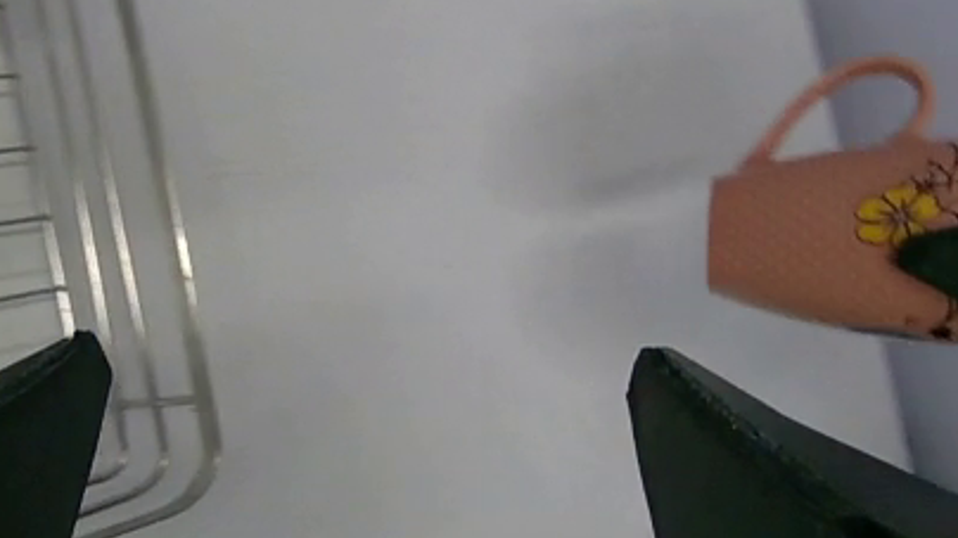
Would the right arm have the shorter reach to the brown cup at column 809, row 233, if arms stood at the photo's left and right edges?
yes
Would swinging the camera left bring the brown cup at column 809, row 233 closer to the middle of the image?
no
